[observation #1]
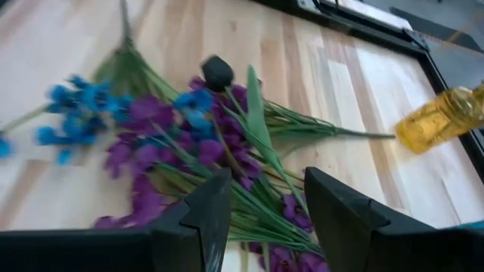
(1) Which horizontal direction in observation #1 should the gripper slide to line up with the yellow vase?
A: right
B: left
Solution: A: right
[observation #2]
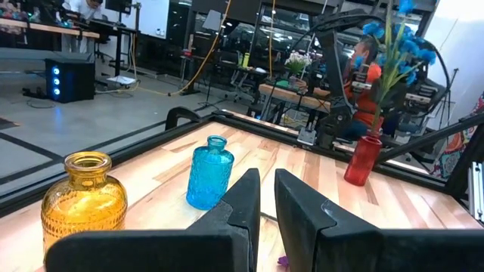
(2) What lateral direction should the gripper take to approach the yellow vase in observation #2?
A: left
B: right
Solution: A: left
